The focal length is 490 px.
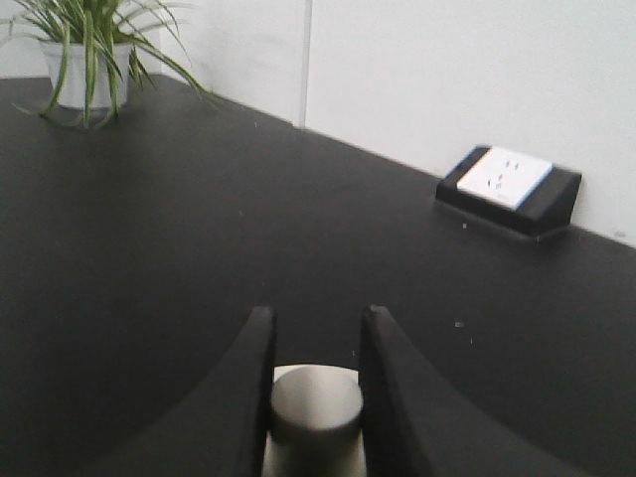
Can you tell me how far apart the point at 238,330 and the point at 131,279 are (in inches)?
4.98

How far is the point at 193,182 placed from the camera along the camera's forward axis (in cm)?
69.1

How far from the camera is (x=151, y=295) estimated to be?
1.398 feet

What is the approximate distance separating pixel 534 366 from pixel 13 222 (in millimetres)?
538

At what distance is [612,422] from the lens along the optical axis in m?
0.319

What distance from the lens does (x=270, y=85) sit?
3.628 feet

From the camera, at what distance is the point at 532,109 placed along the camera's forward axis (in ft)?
2.101

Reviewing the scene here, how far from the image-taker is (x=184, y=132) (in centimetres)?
92.7

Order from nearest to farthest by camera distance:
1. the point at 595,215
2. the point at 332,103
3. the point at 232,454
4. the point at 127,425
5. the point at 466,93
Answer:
the point at 232,454
the point at 127,425
the point at 595,215
the point at 466,93
the point at 332,103

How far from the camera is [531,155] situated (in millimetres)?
656

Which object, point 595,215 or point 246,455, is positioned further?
point 595,215

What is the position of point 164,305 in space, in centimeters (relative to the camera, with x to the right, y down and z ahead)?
(-12.8, 6.9, 41.3)

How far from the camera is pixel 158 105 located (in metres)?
1.128

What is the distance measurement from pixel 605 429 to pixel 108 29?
1056mm

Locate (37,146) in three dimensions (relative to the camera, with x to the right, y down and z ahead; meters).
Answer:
(-0.453, -0.125, 0.799)

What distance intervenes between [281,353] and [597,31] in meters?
0.506

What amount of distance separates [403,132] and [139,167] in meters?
0.427

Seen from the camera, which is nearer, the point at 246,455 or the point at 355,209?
the point at 246,455

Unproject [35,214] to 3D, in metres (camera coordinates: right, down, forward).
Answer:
(-0.323, -0.010, 0.566)

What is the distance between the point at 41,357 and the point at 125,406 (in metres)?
0.086

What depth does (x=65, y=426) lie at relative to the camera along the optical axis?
0.293 m

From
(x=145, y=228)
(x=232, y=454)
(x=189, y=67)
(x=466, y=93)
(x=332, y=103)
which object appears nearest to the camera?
(x=232, y=454)

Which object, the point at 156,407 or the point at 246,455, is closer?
the point at 246,455
